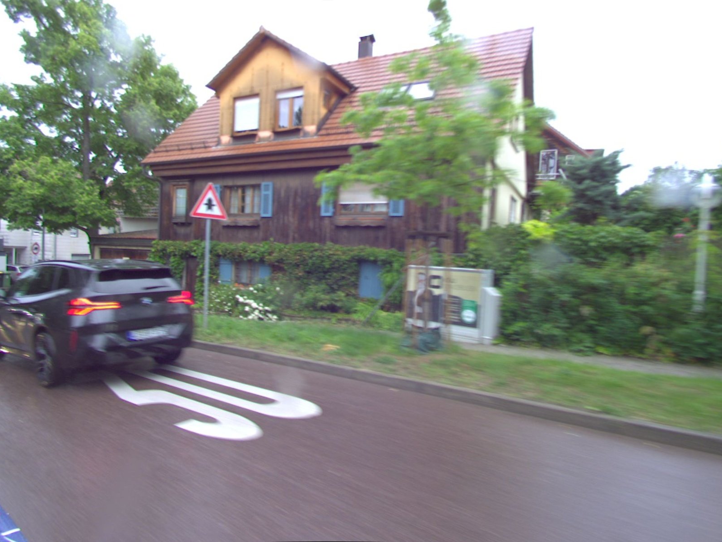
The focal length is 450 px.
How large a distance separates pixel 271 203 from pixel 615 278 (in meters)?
10.2

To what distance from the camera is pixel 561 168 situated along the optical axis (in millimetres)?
13217

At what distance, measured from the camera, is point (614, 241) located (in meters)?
10.7

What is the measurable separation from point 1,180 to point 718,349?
2305 cm

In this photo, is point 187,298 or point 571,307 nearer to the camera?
point 187,298

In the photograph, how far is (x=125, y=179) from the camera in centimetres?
2209

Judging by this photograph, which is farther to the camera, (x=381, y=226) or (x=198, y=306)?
(x=381, y=226)

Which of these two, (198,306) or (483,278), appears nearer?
(198,306)

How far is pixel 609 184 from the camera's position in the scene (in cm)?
1265

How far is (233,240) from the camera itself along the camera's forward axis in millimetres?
15703

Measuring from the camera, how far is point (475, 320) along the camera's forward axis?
9.54 metres

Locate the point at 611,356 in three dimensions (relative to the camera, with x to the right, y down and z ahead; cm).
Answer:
(452, 150, 851)

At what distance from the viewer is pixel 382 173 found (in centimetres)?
701

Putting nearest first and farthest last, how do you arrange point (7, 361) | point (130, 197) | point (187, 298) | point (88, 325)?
point (88, 325), point (187, 298), point (7, 361), point (130, 197)

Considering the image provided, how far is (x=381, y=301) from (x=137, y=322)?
8.68 meters

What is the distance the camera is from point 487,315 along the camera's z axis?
372 inches

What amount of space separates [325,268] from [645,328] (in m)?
8.25

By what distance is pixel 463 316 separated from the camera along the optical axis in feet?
31.6

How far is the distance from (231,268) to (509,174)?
11262 mm

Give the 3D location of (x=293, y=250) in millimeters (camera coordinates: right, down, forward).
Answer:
(-2176, -627, 14168)

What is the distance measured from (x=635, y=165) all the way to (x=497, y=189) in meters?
7.94

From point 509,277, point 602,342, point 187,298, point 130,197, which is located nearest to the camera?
point 187,298

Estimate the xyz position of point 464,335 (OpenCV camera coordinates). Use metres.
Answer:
(2.16, 1.31, 9.67)
